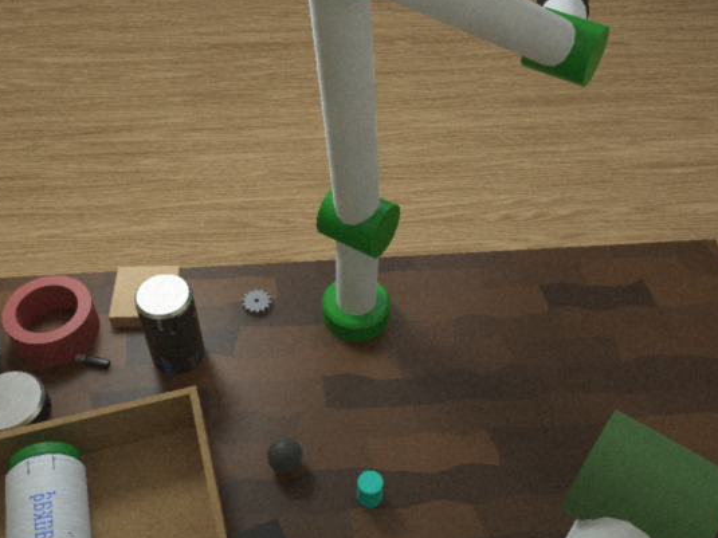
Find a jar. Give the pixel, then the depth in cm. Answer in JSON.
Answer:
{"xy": [47, 521], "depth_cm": 76.8}

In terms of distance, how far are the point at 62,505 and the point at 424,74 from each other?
6.792ft

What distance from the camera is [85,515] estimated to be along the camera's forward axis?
802mm

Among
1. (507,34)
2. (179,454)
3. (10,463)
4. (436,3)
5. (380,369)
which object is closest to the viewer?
(436,3)

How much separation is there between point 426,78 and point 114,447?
1.928 m

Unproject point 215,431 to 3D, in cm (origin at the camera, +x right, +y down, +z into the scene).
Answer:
(-16.8, 19.0, 92.8)

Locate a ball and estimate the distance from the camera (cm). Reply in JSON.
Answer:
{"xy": [285, 455], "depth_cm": 86.8}

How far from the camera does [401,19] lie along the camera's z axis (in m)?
2.806

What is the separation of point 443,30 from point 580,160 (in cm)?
75.9

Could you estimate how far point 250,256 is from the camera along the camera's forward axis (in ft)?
6.753

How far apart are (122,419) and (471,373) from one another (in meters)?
0.419

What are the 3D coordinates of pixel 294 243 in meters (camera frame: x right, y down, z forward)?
(-0.170, -0.067, 2.092)

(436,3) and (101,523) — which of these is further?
(101,523)

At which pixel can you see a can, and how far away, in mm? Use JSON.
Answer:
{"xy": [10, 403], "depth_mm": 907}

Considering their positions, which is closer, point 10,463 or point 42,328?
point 10,463

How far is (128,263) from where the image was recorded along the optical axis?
2.035m

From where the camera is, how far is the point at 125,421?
34.55 inches

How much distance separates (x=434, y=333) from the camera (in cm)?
102.8

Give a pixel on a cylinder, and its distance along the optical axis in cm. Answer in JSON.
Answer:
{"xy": [369, 489], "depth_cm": 84.8}

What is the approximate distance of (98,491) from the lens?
2.862ft

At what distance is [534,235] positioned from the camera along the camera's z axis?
212.8cm
